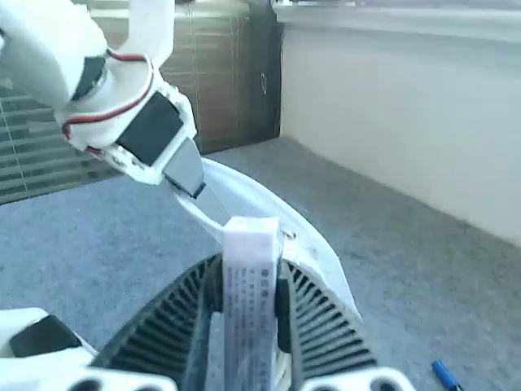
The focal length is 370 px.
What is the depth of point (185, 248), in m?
0.47
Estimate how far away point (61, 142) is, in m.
0.65
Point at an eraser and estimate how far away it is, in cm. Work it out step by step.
Position in the image: (250, 297)
Opposite edges: (223, 303), (274, 303)
Size in the image = 274 − 223 = 51 px
Actual size ≈ 1.6 cm
Depth = focal length × actual size ÷ size in the image = 370 × 1.6 ÷ 51 = 11.6 cm
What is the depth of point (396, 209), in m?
0.57
